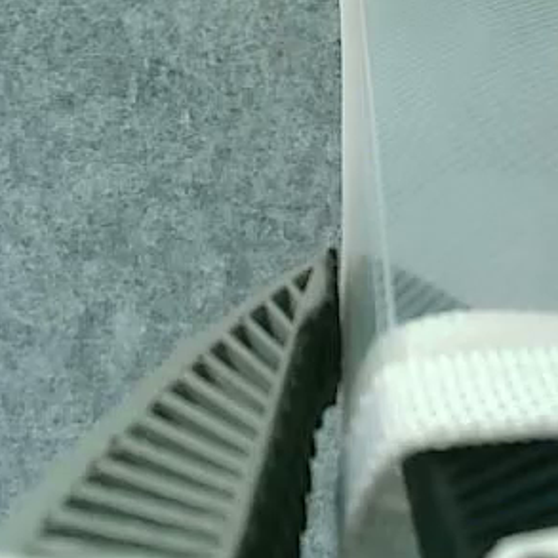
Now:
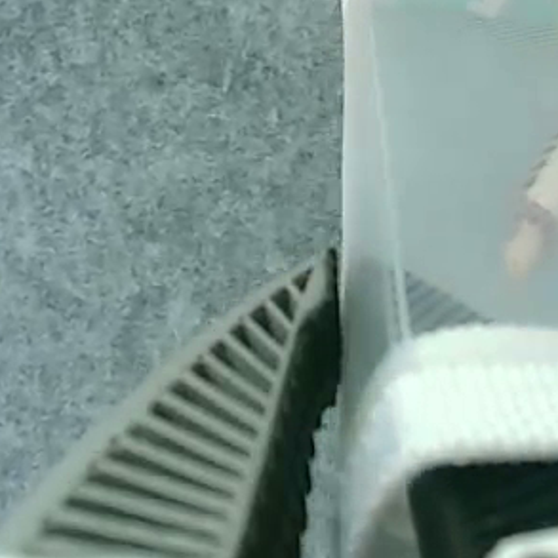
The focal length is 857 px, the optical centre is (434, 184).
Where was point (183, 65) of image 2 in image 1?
[89, 82]
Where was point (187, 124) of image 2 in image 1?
[103, 139]
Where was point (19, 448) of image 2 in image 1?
out of view
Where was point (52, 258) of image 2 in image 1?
out of view
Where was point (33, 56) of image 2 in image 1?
out of view
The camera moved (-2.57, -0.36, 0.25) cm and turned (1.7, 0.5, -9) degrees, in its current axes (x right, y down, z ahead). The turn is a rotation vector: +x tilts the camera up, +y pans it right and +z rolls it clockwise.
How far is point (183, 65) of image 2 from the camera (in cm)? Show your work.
Match in image 1: (89, 82)
Lens distortion: small
Corrected for the turn = (89, 82) rotated by (-1.7, -0.5, 9) degrees = (100, 54)
Disparity in x = 100 - 183 = -83 px
Pixels from centre = 100 - 434 = -334 px
Depth = (focal length * move right - pixels from centre * move ahead) / disparity = (857 * (-2.57) - (-334) * 0.25) / (-83) = (-2202.49 - (-83.5)) / (-83) = -2118.99 / (-83) = 25.5 cm
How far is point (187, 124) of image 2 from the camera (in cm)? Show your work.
Match in image 1: (103, 139)
Lens distortion: small
Corrected for the turn = (103, 139) rotated by (-1.7, -0.5, 9) degrees = (104, 112)
Disparity in x = 104 - 187 = -83 px
Pixels from centre = 104 - 434 = -330 px
Depth = (focal length * move right - pixels from centre * move ahead) / disparity = (857 * (-2.57) - (-330) * 0.25) / (-83) = (-2202.49 - (-82.5)) / (-83) = -2119.99 / (-83) = 25.5 cm
